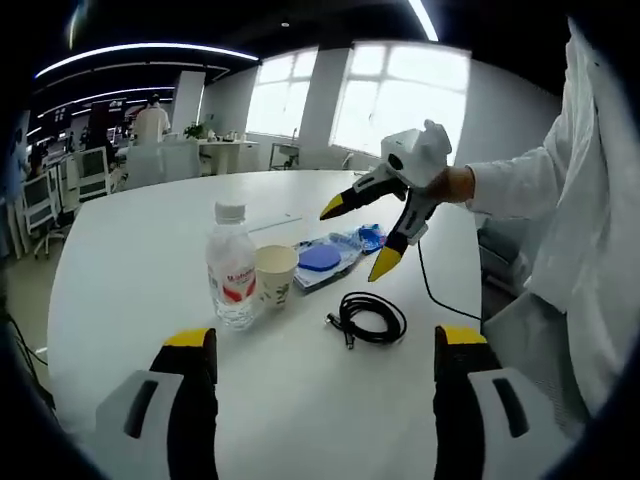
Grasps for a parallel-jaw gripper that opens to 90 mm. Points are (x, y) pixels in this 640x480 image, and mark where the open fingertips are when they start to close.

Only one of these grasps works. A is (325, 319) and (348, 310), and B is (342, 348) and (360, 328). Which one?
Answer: B

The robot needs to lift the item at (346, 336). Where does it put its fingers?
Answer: [[368, 328], [390, 353]]

